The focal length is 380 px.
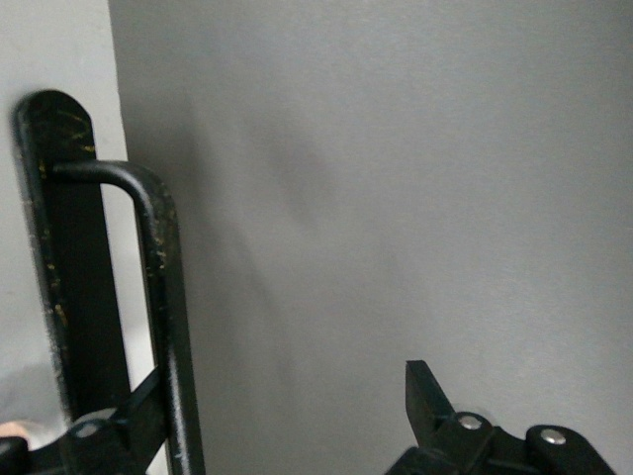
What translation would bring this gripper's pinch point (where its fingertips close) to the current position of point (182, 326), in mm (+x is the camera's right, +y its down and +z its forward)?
(-34, -35, -40)

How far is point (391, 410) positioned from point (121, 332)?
0.701ft

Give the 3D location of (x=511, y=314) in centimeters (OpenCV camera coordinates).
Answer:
(13.4, 5.0, 26.5)

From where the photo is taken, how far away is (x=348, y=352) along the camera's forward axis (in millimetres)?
285

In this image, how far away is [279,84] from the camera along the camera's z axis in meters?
0.251

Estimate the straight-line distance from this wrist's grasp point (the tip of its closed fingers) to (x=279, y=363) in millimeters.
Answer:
135

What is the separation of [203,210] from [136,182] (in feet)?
0.526

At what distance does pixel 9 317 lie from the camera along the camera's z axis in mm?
121

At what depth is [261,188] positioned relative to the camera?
26.7 centimetres

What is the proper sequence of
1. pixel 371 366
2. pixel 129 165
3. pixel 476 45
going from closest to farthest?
1. pixel 129 165
2. pixel 476 45
3. pixel 371 366

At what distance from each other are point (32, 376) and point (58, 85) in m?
0.100

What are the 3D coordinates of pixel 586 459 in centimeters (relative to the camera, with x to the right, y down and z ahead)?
(6.3, 5.1, 9.0)

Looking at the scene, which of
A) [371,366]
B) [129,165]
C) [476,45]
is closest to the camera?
[129,165]

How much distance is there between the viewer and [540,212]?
249 mm

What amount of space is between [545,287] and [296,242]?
17.3 cm

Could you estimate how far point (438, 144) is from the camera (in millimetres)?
248

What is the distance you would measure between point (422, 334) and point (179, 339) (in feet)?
0.649

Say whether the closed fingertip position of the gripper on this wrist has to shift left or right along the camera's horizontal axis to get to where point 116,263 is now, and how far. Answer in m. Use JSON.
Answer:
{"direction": "left", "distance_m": 0.071}

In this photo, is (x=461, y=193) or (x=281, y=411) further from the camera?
(x=281, y=411)

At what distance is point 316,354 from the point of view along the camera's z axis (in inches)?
11.37

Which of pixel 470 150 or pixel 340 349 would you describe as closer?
pixel 470 150

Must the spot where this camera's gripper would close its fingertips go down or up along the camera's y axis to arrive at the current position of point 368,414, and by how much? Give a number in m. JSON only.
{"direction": "down", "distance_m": 0.071}

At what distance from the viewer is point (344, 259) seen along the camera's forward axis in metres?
0.271

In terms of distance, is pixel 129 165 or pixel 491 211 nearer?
pixel 129 165

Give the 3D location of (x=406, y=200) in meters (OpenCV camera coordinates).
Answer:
(0.059, -0.028, 0.257)

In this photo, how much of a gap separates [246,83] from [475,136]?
0.153 meters

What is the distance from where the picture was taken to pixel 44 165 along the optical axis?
0.126m
